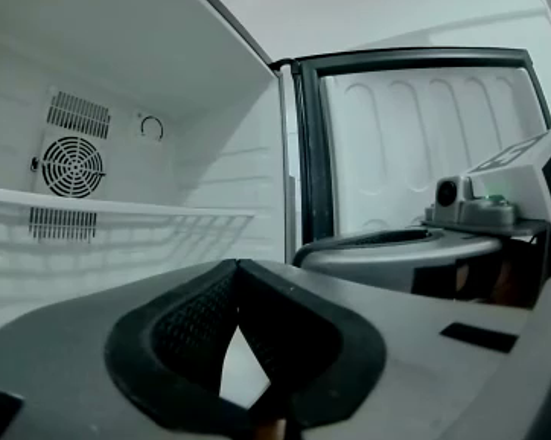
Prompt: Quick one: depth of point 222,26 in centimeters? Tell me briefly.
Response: Along the camera's viewing axis, point 222,26 is 18.1 cm out.

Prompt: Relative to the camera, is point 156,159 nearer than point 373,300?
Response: No.

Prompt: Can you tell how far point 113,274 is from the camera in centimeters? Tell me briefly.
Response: The z-distance from the camera to point 113,274 is 30.1 cm.

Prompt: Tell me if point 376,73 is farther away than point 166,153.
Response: No.

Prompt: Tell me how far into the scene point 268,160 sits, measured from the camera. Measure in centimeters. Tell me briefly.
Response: The camera sees point 268,160 at a depth of 31.8 cm.

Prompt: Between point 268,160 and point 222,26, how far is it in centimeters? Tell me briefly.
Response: distance from point 222,26 to point 268,160 is roughly 18.6 cm

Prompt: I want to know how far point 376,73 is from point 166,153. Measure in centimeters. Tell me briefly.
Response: Going straight from point 376,73 to point 166,153 covers 37.7 cm.

